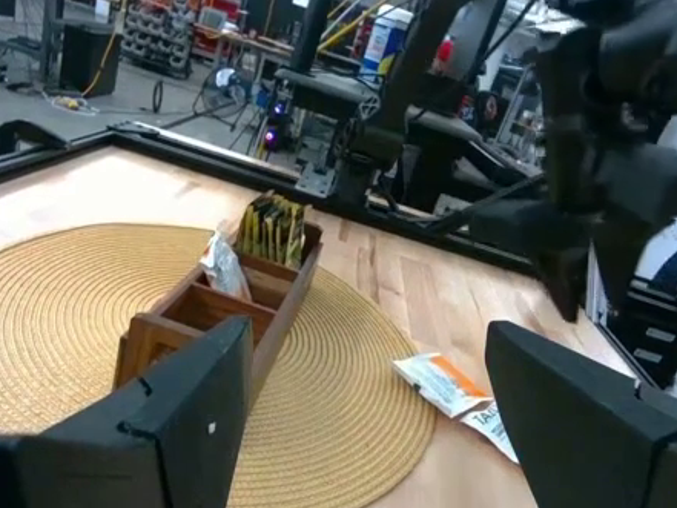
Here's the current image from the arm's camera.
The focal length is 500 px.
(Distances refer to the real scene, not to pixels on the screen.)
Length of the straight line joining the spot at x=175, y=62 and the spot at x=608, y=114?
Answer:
4.494 m
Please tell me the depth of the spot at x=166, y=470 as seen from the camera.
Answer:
0.061 m
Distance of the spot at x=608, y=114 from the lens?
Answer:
0.339 m
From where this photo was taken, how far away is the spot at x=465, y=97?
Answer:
1.187 m
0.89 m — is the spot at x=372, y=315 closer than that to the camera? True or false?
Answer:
True
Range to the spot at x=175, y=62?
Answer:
4.244 m
